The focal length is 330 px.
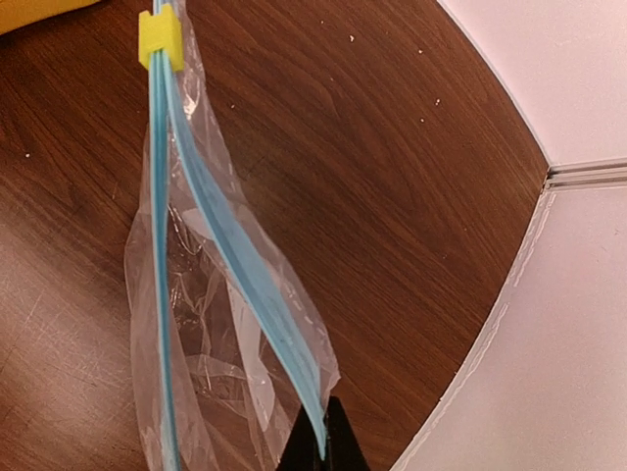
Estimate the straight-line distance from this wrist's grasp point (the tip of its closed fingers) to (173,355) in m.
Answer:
0.166

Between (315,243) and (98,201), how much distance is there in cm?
16.8

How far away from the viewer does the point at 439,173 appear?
31.8 cm

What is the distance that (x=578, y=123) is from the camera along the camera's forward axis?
1.168 ft

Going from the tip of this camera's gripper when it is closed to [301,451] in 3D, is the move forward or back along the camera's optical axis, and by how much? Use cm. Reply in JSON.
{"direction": "back", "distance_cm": 2.9}

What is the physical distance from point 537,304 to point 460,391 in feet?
0.497

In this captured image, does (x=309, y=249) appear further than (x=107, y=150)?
Yes

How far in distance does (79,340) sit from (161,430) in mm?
93

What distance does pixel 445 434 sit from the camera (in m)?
0.340

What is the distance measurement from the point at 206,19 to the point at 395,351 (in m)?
0.339

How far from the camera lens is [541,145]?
0.413m

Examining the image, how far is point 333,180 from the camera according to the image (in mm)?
269

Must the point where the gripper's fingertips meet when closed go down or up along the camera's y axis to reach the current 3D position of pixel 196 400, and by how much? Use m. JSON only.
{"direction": "down", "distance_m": 0.073}

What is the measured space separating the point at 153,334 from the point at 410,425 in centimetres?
27.8

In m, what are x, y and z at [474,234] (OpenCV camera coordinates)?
(0.173, 0.001, 0.342)

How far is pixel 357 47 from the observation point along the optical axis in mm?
278

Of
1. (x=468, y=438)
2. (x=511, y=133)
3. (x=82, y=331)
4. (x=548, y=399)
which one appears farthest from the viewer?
(x=511, y=133)

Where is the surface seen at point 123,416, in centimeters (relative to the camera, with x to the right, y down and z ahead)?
(-15.0, 14.1, 19.9)

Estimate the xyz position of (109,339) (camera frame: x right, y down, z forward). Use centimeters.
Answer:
(-15.0, 7.6, 19.8)

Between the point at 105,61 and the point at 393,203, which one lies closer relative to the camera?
the point at 105,61

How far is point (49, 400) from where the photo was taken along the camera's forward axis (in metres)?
0.174

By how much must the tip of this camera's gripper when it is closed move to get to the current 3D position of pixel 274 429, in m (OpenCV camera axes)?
(-0.037, 0.105, 0.146)

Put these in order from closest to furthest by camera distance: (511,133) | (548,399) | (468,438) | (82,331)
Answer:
1. (82,331)
2. (548,399)
3. (468,438)
4. (511,133)

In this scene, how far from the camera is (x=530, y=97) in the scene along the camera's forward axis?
1.250ft

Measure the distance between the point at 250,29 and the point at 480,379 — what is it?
17.99 inches

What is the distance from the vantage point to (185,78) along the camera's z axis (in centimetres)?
21.6
